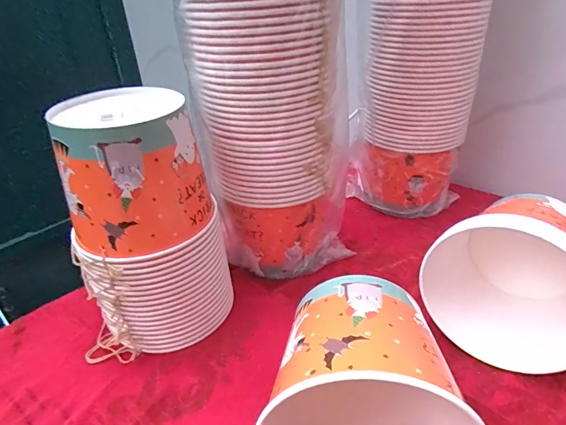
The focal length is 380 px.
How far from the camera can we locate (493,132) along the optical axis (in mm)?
699

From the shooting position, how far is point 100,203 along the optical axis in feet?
1.192

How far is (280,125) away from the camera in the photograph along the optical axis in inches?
17.01

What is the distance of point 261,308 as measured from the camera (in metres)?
0.503

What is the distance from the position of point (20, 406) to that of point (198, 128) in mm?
360

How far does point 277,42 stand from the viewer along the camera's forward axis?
1.269ft

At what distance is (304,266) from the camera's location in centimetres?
55.7

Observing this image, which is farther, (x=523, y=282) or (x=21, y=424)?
(x=523, y=282)

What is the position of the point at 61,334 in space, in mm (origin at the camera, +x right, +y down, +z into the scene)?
(-285, 157, 491)

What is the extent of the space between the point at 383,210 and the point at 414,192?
0.074m

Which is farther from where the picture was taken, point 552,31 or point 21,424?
point 552,31

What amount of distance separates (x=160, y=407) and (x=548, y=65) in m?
0.762

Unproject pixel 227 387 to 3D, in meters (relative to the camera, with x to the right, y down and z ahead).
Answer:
(-0.061, 0.189, 0.412)

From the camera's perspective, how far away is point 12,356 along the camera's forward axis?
471mm

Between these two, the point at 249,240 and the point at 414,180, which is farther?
the point at 414,180

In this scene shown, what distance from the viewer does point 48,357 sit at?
1.519ft

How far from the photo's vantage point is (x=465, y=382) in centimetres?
40.1

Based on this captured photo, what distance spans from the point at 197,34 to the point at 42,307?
0.433 meters

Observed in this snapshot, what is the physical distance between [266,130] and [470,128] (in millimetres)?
477

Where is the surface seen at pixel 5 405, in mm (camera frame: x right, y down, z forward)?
(-300, 209, 411)

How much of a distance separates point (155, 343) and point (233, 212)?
7.50 inches

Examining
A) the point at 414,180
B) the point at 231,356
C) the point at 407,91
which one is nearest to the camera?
the point at 231,356

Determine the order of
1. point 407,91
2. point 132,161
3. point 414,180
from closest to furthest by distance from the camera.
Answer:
point 132,161, point 407,91, point 414,180
